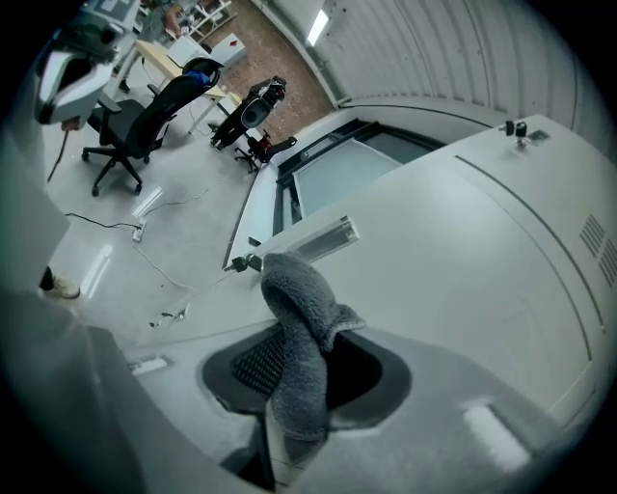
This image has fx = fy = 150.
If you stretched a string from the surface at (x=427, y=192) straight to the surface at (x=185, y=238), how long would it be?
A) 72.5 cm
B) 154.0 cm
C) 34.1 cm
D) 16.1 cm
B) 154.0 cm
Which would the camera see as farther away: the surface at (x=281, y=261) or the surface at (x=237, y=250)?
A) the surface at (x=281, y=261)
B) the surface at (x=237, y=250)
B) the surface at (x=237, y=250)
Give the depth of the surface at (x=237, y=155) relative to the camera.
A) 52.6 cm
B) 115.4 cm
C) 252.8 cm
C) 252.8 cm
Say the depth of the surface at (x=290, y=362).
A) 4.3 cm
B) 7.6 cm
B) 7.6 cm
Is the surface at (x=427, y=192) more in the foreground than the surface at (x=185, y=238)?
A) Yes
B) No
A) Yes
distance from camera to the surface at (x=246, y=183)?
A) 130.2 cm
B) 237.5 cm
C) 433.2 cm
B) 237.5 cm
